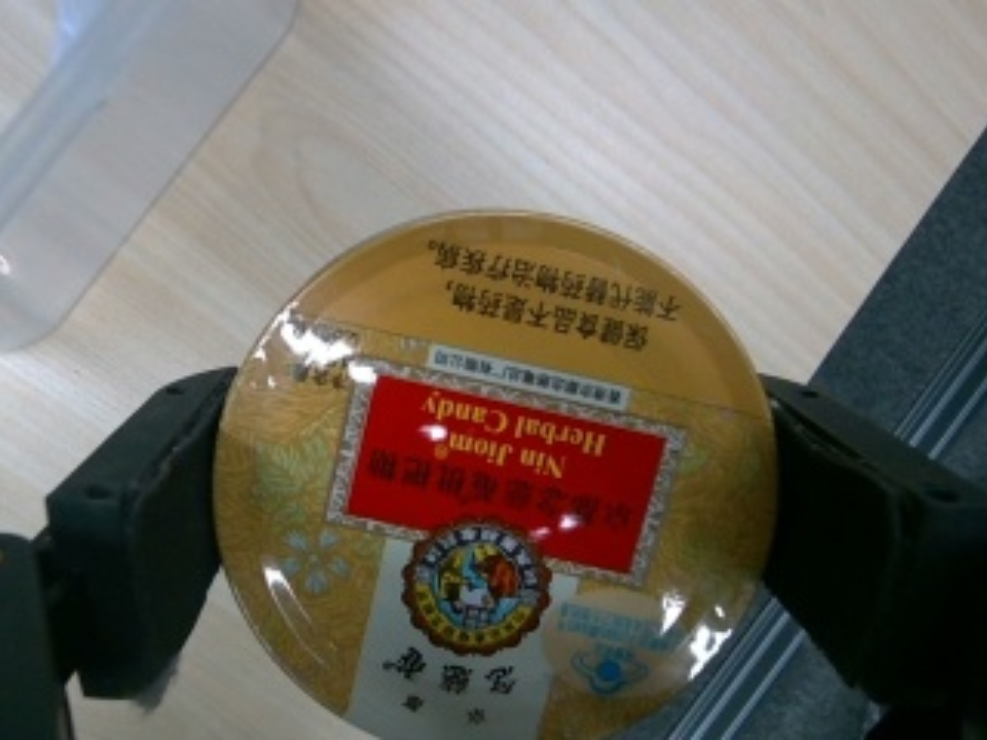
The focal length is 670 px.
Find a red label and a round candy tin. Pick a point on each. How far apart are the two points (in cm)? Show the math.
Red label: at (467, 454), depth ≈ 7.0 cm
Round candy tin: at (495, 494), depth ≈ 7.1 cm
Gap across the image ≈ 0.5 cm
Depth gap = 7.1 - 7.0 = 0.1 cm
Total distance = √(gap across the image² + depth gap²) = √(0.5² + 0.1²) = 0.5 cm
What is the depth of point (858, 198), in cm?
26.3
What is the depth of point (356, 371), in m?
0.069
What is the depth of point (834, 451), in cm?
7.2
